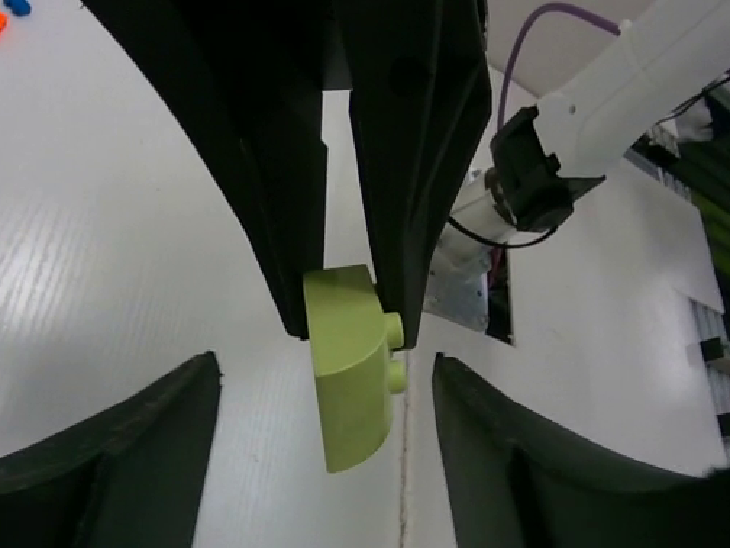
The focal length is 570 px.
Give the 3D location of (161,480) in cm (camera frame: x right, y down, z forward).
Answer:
(-3.8, 3.9, 10.3)

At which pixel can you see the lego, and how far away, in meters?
[352, 379], 0.127 meters

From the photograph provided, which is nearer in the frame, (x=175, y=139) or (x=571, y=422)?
(x=175, y=139)

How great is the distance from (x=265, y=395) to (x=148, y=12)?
32.1 centimetres

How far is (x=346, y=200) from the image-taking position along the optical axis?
0.525 metres

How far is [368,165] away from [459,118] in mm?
49

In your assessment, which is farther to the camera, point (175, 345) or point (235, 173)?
point (175, 345)

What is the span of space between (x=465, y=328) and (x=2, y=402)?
380mm

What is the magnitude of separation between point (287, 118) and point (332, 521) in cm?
31.9

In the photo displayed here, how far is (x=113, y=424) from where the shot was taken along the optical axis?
0.309ft

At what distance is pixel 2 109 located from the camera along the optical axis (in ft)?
1.230

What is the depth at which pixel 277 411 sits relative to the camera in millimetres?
401

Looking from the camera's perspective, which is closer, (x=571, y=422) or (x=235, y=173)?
(x=235, y=173)

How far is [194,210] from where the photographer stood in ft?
1.406

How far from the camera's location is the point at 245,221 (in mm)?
148

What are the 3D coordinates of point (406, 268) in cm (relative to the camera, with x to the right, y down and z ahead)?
(1.1, -0.1, 14.7)

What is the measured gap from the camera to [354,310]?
144 millimetres

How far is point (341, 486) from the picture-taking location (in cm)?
40.5
